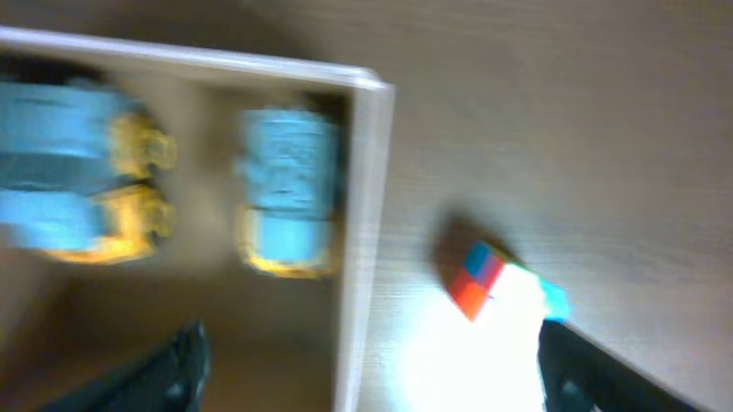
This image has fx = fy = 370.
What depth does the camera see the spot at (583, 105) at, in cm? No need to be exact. Maybe 28cm.
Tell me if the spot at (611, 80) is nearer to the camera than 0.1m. no
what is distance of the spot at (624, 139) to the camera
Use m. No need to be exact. It's roughly 0.29m from the lens.
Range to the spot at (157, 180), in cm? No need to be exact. 25cm.
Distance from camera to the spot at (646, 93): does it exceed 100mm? yes
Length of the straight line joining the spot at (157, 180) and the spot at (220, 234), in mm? Estimated: 54mm.
